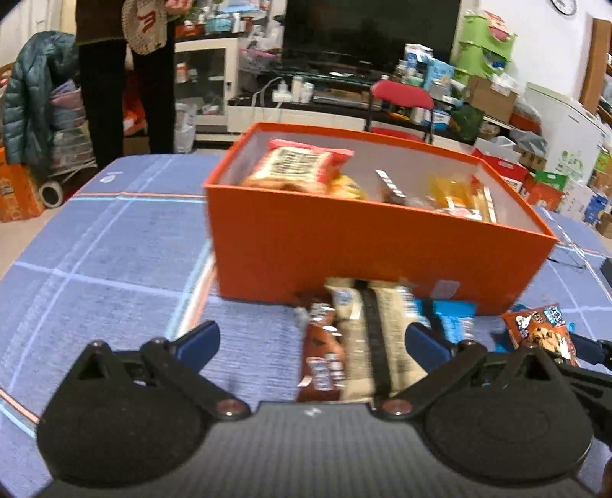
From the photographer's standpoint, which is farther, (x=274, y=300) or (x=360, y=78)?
(x=360, y=78)

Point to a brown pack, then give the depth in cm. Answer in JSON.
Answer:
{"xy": [319, 356], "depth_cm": 17.7}

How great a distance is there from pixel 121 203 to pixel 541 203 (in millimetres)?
1916

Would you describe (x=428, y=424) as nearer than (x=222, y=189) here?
Yes

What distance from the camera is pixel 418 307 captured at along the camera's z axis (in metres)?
0.215

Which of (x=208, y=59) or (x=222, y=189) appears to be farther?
(x=208, y=59)

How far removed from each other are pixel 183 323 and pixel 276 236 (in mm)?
105

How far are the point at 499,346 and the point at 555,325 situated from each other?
0.194 feet

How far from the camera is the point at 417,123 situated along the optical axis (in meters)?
1.336

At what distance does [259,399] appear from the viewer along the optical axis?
16.8 cm

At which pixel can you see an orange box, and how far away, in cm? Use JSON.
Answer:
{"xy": [367, 252], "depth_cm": 19.0}

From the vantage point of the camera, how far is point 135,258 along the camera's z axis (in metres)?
0.250

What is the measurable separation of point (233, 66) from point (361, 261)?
60.68 inches

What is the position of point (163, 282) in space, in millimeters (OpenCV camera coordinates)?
(-139, 26, 232)

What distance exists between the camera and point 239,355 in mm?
191

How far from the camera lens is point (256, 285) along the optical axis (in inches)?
8.44

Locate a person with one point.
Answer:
(122, 69)

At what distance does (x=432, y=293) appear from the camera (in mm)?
217

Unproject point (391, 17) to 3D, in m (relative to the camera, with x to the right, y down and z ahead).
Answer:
(0.429, -1.346, 1.158)

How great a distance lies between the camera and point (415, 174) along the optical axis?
0.315 m
